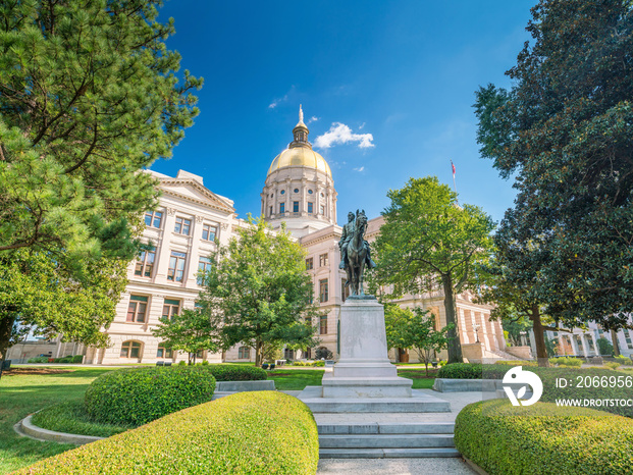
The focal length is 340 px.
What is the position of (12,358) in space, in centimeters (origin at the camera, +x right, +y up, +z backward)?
(-3227, -1285, -3654)

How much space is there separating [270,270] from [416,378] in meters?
11.4

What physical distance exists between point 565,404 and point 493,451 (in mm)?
2088

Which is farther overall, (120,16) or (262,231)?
(262,231)

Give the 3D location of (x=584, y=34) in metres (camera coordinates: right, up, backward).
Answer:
(8.15, 6.18, -10.21)

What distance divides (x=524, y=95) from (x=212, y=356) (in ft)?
115

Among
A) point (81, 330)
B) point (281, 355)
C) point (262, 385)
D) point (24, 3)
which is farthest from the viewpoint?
point (281, 355)

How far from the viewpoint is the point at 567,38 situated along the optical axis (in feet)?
35.2

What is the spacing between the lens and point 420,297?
40.6 metres

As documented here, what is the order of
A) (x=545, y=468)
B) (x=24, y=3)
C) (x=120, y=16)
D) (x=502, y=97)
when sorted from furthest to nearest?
(x=502, y=97), (x=120, y=16), (x=24, y=3), (x=545, y=468)

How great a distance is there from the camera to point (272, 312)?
2005 centimetres

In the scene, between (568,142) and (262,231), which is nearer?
(568,142)

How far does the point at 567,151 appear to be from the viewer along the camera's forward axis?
30.8ft

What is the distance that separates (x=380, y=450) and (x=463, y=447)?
4.53 ft

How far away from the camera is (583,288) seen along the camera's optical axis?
8.76 m

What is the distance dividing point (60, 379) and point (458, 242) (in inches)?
860

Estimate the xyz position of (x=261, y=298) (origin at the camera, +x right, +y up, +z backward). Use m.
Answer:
(-3.56, -3.93, -22.05)

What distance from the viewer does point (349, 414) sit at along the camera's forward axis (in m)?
7.72

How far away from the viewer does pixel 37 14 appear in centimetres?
735

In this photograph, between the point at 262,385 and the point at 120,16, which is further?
the point at 262,385

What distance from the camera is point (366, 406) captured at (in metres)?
7.93

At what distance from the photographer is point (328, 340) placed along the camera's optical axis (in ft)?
139

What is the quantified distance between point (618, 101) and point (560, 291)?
5768 millimetres
